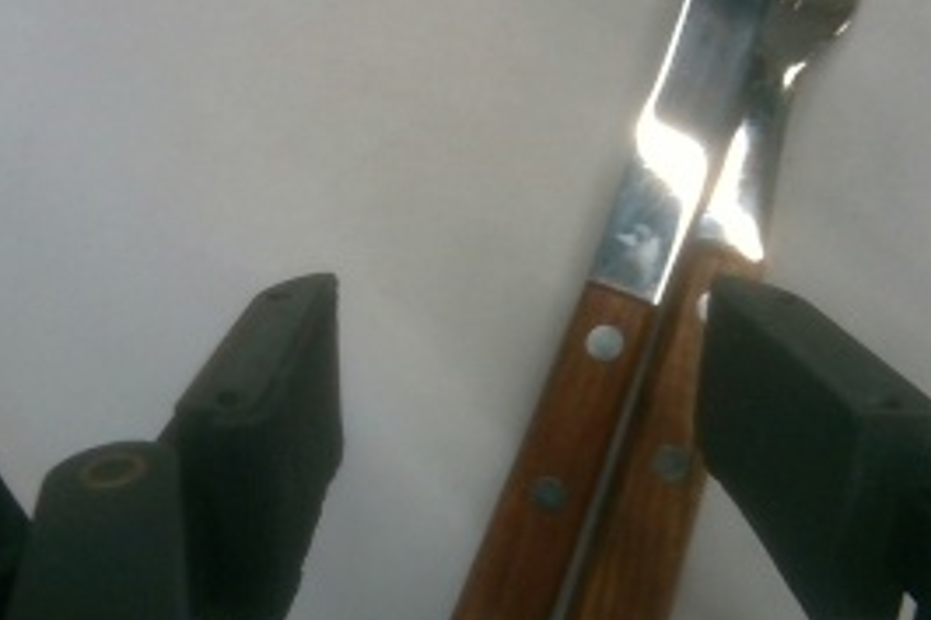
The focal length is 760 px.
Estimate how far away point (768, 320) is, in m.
0.09
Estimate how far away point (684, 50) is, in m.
0.14
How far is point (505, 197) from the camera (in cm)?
14.8
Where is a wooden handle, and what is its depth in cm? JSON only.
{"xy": [505, 604], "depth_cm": 12.6}
